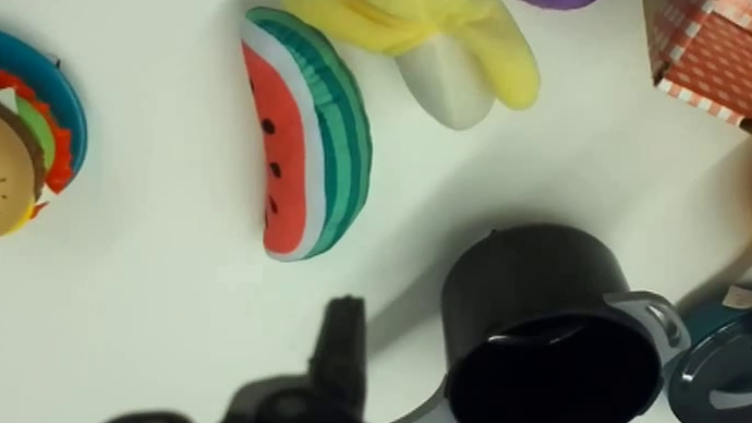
If you crop this photo a little at a time from the top edge, which of the watermelon plush near (x=311, y=110) or the banana plushy near (x=412, y=1) gets cut off first?
=> the banana plushy
Scanning the photo from top to bottom, do you reach the watermelon plush near (x=311, y=110) after the banana plushy near (x=412, y=1)?
=> yes
